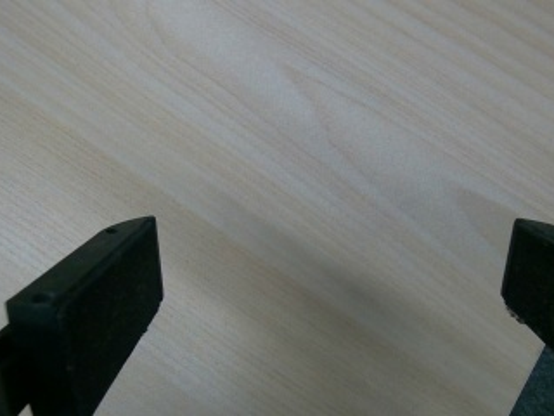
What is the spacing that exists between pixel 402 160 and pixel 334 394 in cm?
9.3

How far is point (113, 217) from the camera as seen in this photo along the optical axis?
14.8 cm

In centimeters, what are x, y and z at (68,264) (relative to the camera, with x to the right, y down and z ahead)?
(-3.8, 1.0, 7.1)

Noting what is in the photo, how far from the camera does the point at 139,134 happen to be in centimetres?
15.2

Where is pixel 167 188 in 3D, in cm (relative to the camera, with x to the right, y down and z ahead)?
(-4.2, -0.8, 14.9)

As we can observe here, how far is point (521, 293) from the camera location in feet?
0.283

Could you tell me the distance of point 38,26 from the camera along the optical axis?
15.9cm

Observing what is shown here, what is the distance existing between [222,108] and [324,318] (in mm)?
92

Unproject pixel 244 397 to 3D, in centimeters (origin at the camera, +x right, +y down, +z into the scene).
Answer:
(-1.2, 6.9, 13.8)

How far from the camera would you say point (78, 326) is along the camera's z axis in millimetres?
63

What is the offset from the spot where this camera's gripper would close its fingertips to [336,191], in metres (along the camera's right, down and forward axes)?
(0.008, -0.015, 0.036)

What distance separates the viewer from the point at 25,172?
150 mm

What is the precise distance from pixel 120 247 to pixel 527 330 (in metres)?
0.148

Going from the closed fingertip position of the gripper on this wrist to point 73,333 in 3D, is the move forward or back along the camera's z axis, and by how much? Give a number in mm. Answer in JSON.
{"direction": "back", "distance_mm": 50}

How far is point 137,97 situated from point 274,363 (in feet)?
0.382

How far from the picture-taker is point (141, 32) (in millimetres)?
158

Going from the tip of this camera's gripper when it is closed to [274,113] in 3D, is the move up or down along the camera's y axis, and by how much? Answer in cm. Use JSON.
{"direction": "up", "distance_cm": 4.7}

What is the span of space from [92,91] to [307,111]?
87 millimetres

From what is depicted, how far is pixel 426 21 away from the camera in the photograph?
157 mm

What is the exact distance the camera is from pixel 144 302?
88 mm

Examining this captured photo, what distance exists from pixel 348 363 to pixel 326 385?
0.012 meters

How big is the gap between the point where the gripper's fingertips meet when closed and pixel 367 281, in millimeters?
42
